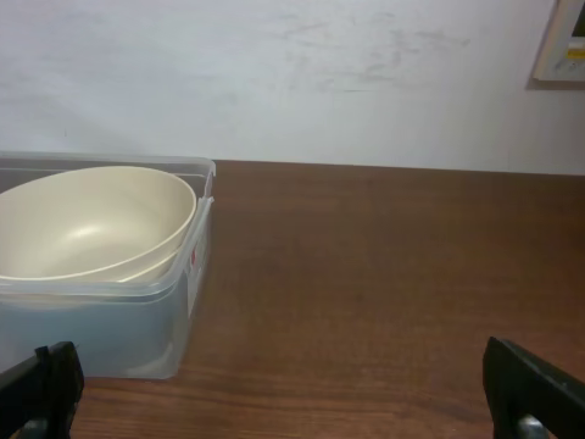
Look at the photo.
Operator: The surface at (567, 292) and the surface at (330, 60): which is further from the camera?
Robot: the surface at (330, 60)
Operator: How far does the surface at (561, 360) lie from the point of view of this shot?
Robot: 0.318 meters
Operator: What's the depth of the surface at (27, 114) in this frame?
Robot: 0.592 meters
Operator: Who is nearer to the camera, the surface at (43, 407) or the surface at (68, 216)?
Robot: the surface at (43, 407)
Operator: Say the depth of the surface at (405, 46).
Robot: 0.547 meters
